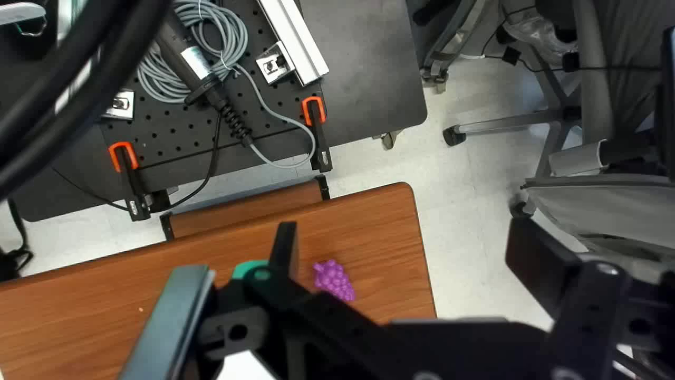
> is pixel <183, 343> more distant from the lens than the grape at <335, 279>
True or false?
false
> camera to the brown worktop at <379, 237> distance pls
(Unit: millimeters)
The camera is 572 millimeters from the brown worktop at <379, 237>.
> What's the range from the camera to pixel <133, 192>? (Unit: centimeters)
The depth is 53.4 centimeters.
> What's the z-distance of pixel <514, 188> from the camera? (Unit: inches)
60.0 inches from the camera.
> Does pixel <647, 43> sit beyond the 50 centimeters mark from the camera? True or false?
true
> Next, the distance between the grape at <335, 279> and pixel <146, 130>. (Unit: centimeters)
Best guess: 33.6 centimeters.
